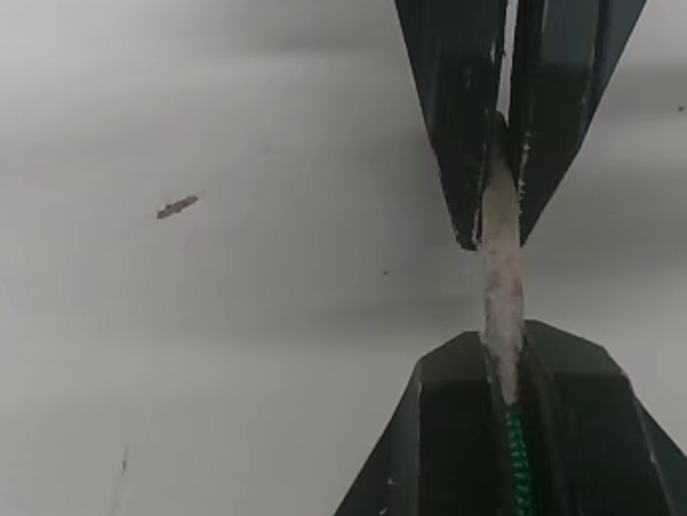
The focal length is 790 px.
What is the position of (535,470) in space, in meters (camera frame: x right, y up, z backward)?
(0.018, -0.020, -0.071)

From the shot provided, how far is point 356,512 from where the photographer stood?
0.068 metres

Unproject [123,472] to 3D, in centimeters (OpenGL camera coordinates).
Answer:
(-3.3, -3.3, -12.4)

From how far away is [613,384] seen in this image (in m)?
0.073

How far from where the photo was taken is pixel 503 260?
9.7cm

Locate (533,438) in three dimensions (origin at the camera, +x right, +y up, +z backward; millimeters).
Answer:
(18, -17, -73)

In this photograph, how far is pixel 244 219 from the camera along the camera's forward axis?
0.499 feet

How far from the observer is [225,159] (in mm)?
162

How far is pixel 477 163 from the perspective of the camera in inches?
3.94

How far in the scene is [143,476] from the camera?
0.404 ft

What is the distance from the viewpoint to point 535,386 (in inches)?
3.00

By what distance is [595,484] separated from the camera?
63mm
